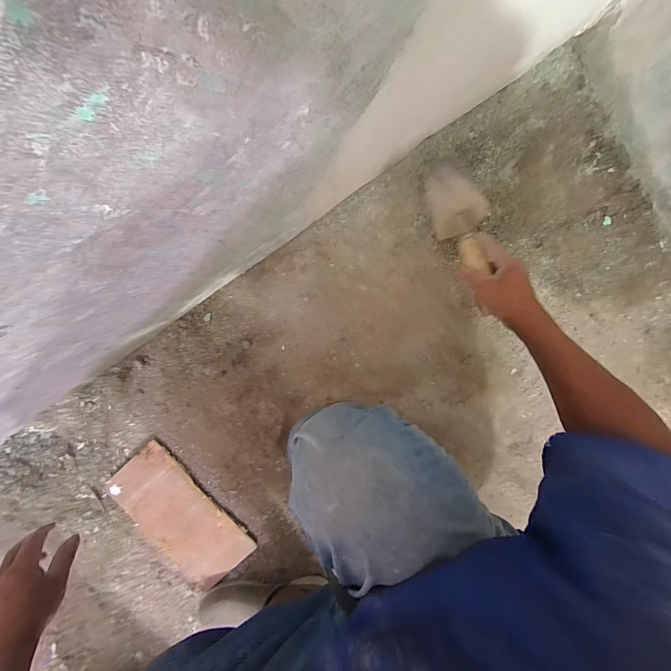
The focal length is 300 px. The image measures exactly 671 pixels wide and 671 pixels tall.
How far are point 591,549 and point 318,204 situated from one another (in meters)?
0.478

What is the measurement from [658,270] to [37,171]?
0.867 meters

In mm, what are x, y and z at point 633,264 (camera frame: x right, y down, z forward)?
(567, -135, 572)

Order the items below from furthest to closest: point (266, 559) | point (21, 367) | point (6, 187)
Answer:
point (266, 559), point (21, 367), point (6, 187)

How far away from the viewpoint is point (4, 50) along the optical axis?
10.1 centimetres

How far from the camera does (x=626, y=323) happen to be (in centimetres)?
57.6

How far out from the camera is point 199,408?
59.7cm

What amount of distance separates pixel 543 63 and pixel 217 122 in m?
0.636

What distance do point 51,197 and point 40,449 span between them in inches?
26.33

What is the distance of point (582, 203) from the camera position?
0.557m

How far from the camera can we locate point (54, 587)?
390 mm

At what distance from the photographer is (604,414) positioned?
13.37 inches

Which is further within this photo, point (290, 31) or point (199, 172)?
point (199, 172)

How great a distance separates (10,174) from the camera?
5.43 inches

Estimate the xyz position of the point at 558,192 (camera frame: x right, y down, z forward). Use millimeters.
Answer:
(413, -264, 557)

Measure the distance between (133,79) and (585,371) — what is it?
47.3cm

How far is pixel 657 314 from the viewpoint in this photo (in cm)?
57.2

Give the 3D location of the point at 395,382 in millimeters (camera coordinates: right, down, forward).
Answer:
(119, 94, 599)

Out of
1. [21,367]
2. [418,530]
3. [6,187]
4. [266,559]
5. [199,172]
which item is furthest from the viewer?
[266,559]

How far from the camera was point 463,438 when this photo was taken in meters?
0.611

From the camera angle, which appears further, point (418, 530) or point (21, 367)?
point (21, 367)

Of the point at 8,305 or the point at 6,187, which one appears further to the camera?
the point at 8,305

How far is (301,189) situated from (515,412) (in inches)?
23.15
